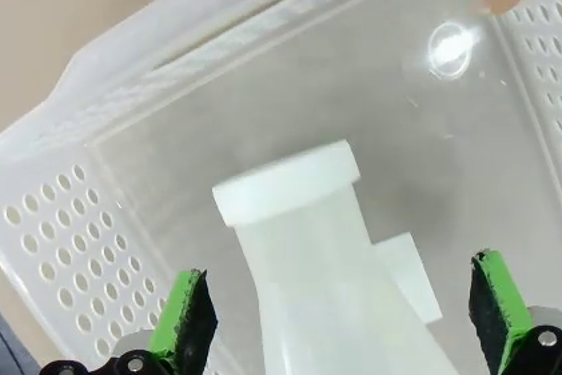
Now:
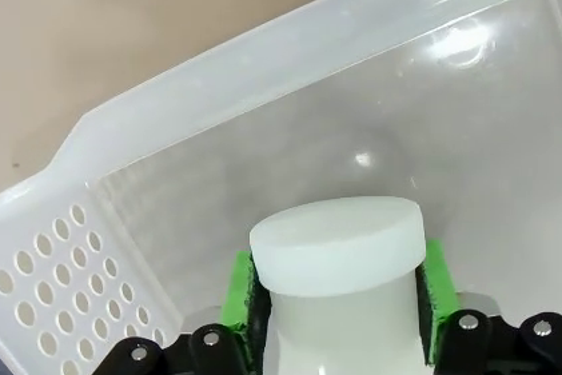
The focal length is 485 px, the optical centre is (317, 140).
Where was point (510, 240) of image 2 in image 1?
[461, 211]
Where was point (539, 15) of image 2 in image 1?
[469, 5]
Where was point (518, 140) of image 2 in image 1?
[459, 116]
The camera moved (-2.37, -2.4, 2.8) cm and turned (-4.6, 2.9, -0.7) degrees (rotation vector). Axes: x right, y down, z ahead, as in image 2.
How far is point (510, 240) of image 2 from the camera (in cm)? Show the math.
Match in image 1: (461, 211)
Lens distortion: too large to triangulate
Depth ≈ 17.3 cm
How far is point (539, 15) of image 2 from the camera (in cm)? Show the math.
Match in image 1: (469, 5)
Lens distortion: too large to triangulate
Depth ≈ 14.6 cm
